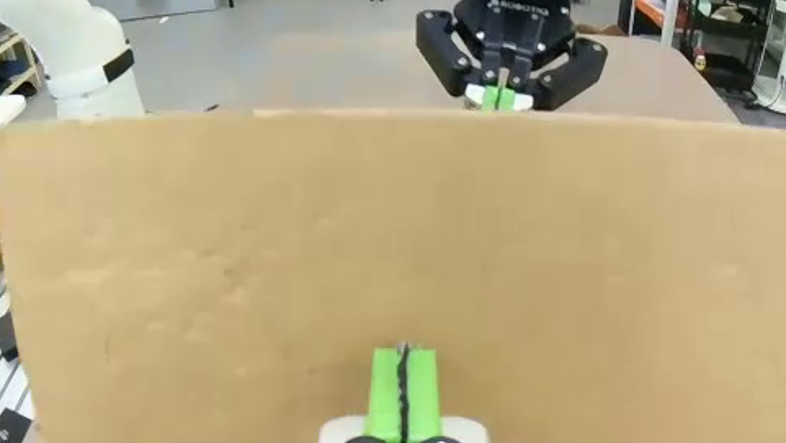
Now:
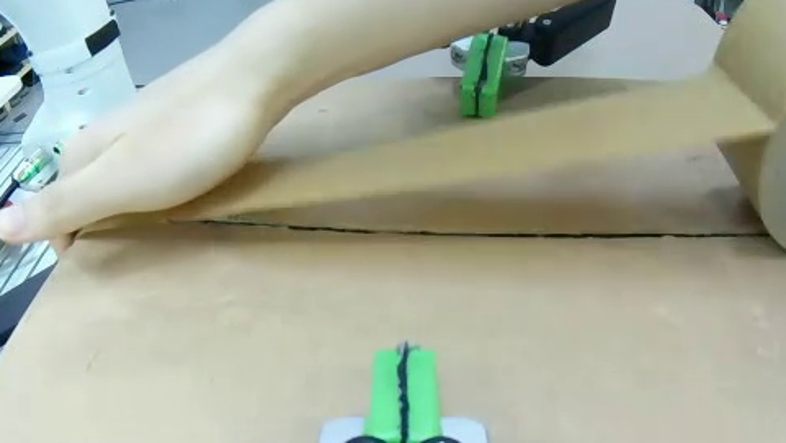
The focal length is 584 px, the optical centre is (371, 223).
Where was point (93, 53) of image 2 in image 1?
[110, 79]
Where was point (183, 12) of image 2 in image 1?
[171, 36]
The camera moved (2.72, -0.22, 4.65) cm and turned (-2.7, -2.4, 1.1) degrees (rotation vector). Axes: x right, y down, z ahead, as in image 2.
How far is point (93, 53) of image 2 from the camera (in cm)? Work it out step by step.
In image 1: (110, 79)
Lens distortion: too large to triangulate
Depth by eye: about 59.6 cm
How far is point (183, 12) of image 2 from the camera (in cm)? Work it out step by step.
In image 1: (171, 36)
Lens distortion: too large to triangulate
Depth by eye: about 333.4 cm
